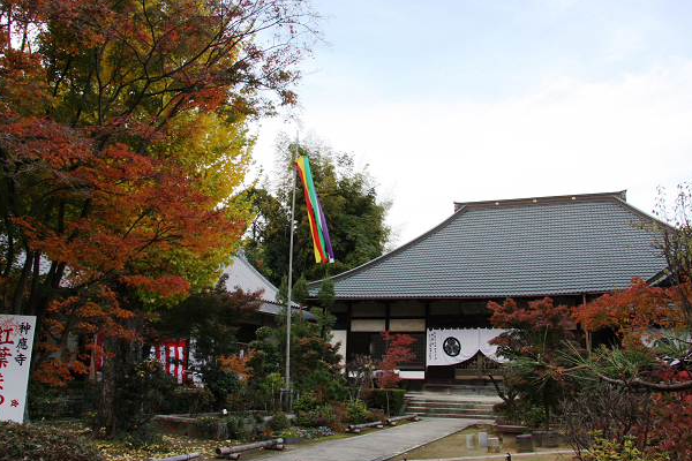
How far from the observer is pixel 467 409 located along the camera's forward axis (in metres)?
15.6

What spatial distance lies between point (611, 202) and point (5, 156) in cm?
2079

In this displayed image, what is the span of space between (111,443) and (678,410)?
752 cm

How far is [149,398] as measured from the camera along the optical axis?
8.63 metres

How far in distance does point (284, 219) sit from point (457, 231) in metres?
10.2

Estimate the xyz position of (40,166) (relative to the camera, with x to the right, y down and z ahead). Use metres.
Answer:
(-2.91, -0.61, 5.14)

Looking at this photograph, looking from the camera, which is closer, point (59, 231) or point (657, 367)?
point (657, 367)

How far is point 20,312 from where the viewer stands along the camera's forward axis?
617cm

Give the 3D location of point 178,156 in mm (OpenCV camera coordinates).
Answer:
(-2632, -1166, 8497)

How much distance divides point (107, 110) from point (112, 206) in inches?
56.9

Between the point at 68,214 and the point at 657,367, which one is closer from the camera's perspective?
the point at 657,367

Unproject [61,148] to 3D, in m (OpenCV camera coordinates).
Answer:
(-2.70, -0.78, 5.13)

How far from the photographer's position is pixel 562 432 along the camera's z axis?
7.15 meters

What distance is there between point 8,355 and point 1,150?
2.18 metres

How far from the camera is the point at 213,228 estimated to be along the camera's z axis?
6.63 metres

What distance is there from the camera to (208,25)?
22.1ft

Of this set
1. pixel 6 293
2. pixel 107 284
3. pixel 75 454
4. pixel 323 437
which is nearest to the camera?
pixel 75 454

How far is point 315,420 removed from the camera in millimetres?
11465

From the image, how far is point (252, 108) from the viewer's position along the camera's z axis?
7.65 metres

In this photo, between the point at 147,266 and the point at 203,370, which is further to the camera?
the point at 203,370

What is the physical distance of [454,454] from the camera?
29.4ft

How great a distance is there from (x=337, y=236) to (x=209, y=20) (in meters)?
21.9

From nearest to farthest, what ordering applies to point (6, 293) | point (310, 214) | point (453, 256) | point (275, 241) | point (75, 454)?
point (75, 454)
point (6, 293)
point (310, 214)
point (453, 256)
point (275, 241)
